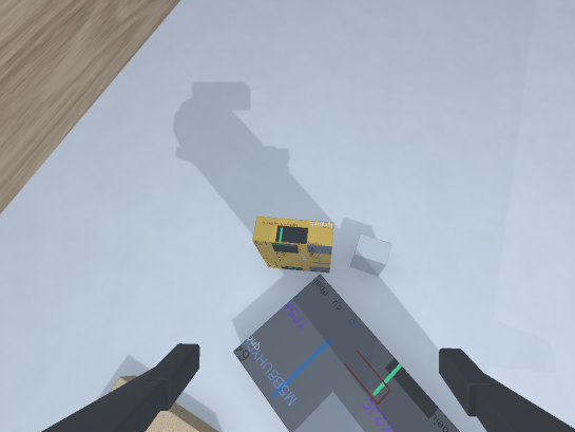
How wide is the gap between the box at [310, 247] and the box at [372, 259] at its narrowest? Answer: 3 cm.
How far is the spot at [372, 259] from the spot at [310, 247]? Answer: 9 cm.
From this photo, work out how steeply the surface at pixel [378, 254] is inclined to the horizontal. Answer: 1 deg.
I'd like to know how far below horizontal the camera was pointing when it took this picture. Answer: 67 deg.
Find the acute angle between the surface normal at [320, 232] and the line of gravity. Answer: 0 deg.
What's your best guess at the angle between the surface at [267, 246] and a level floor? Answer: 89 deg.
